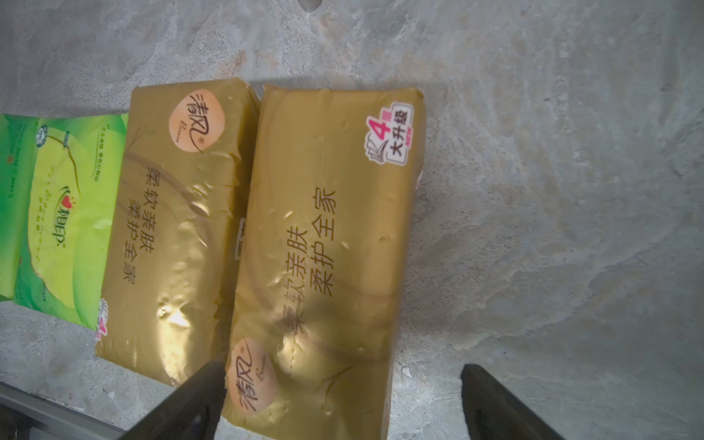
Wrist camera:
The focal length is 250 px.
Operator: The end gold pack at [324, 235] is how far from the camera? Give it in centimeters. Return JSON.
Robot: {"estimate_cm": 10.7}
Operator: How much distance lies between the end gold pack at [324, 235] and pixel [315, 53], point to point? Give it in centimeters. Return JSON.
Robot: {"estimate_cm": 16.5}
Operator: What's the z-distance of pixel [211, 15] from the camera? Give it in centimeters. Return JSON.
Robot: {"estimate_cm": 23.0}
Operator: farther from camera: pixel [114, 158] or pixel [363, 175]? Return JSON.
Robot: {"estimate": "pixel [114, 158]"}
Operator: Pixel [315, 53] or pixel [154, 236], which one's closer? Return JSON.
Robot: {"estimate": "pixel [154, 236]"}
